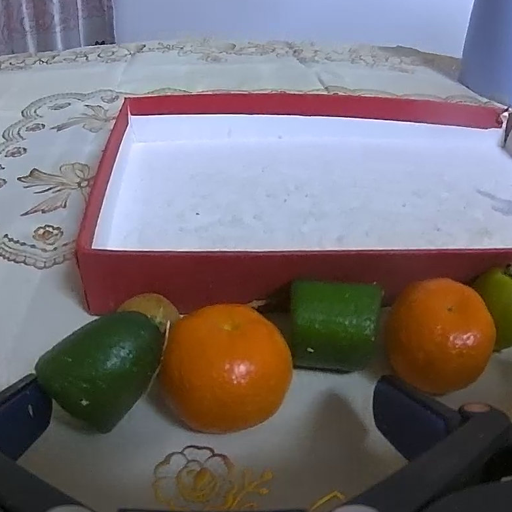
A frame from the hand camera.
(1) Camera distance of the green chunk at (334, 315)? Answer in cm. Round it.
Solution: It's about 17 cm away.
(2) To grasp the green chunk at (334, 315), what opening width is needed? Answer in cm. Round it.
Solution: I'd say 3 cm.
